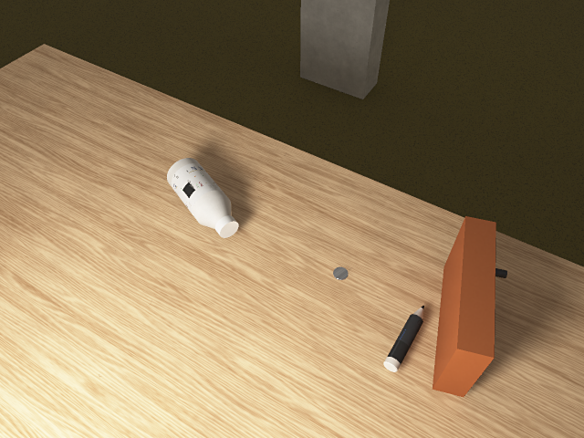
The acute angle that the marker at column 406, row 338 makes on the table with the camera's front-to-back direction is 34 deg.
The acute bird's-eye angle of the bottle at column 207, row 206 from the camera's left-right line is 55 deg.
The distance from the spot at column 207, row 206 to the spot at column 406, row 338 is 31.4 centimetres.
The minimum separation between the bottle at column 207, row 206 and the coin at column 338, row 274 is 14.6 centimetres.
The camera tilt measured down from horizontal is 51 deg.
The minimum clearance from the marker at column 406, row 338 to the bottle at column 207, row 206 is 26.0 centimetres.
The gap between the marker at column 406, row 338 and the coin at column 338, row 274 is 9.7 centimetres.
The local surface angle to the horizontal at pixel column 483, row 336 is 0 deg.
